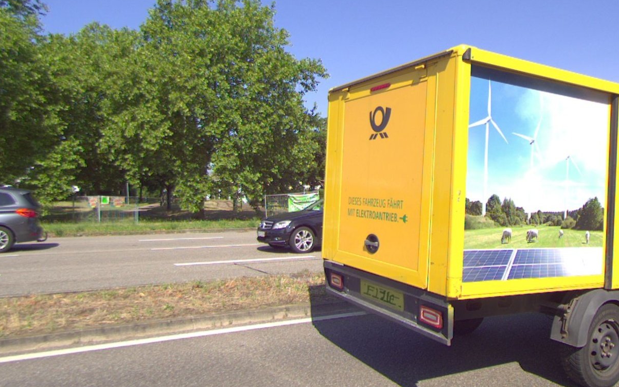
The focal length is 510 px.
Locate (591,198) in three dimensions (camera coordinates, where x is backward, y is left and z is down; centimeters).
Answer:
(-352, -207, 4)

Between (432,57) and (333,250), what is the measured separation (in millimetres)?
1224

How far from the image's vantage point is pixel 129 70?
96.7 ft

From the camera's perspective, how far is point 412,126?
2865 millimetres

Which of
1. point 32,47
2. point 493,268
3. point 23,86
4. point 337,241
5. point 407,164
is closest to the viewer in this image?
point 337,241

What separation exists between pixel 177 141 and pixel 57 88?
6924mm

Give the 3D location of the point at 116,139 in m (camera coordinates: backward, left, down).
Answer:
(-30.20, 10.89, -2.99)

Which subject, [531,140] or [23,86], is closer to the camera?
[531,140]

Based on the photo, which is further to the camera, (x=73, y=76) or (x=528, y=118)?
(x=73, y=76)

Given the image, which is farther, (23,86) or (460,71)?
(23,86)

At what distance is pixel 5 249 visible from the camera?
1301 centimetres

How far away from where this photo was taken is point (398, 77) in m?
2.80

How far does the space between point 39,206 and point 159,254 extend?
431cm

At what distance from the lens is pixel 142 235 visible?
1723cm

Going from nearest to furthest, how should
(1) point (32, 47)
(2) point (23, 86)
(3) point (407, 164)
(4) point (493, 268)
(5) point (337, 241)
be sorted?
(5) point (337, 241) < (3) point (407, 164) < (4) point (493, 268) < (2) point (23, 86) < (1) point (32, 47)

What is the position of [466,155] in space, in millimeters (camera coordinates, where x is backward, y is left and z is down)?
(-3050, -978, -226)

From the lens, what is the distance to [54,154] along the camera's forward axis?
1121 inches

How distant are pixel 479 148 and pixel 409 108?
0.59 meters

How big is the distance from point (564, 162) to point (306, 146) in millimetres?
1945

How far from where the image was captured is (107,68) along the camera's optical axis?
3227cm

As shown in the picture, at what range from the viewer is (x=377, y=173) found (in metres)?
2.77

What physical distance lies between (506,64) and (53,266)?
8794 millimetres

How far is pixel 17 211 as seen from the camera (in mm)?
13291
